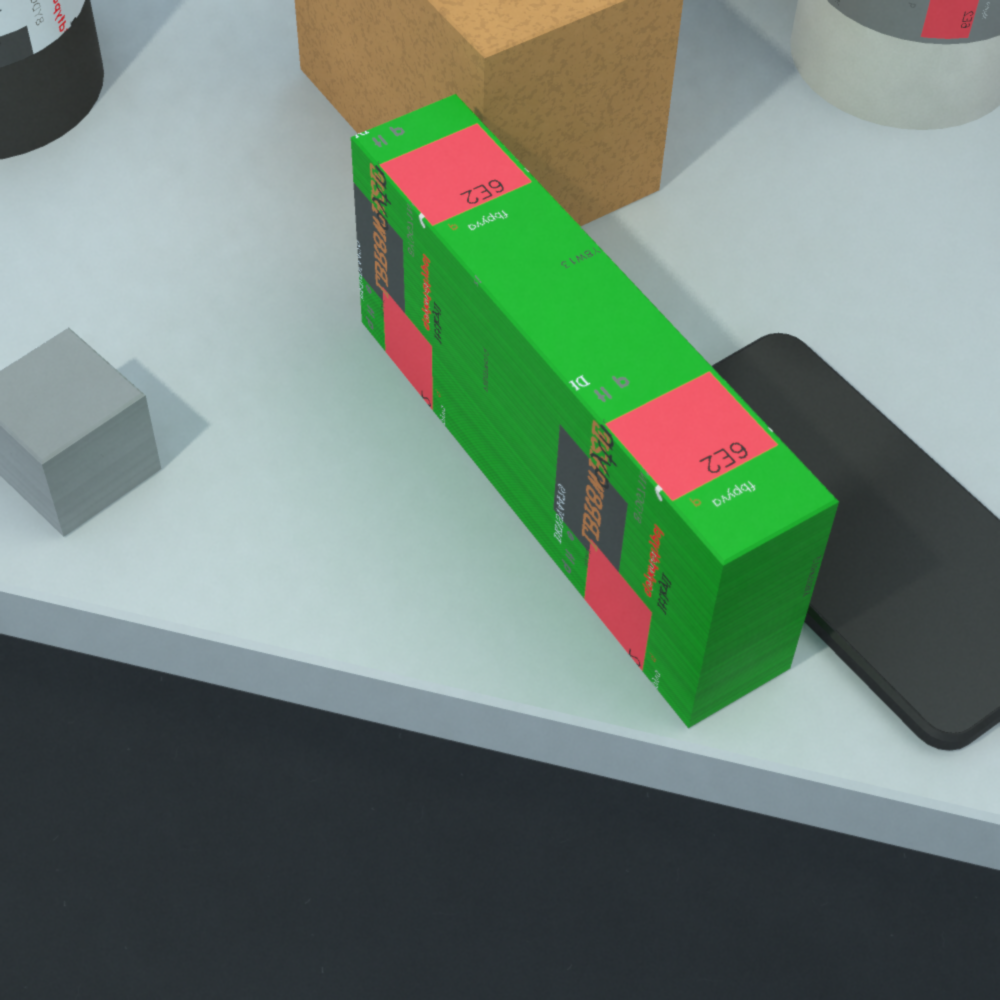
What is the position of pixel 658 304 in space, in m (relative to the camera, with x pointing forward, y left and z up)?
(0.611, -0.054, 0.067)

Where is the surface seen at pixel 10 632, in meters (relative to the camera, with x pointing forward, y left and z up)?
(0.558, 0.153, -0.041)

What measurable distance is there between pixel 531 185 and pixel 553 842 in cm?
76.0

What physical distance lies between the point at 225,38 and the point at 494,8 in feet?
0.56

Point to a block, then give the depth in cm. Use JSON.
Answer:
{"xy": [72, 431], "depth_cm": 52.4}

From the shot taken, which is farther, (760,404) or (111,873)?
(111,873)

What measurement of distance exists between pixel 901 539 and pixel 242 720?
793 mm

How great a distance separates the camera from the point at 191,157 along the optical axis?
650 millimetres

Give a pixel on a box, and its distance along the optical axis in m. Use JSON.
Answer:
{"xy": [587, 410], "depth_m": 0.475}

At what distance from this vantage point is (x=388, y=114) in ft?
2.05

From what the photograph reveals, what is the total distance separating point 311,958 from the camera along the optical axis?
3.799ft

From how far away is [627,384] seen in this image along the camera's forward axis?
479mm

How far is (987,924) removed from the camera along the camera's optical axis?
118.2 cm

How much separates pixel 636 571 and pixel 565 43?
0.18m

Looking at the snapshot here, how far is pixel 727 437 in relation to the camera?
0.47 meters

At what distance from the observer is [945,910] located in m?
1.19

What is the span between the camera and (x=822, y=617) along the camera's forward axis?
0.53m

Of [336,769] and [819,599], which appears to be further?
[336,769]

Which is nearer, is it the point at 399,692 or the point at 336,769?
the point at 399,692
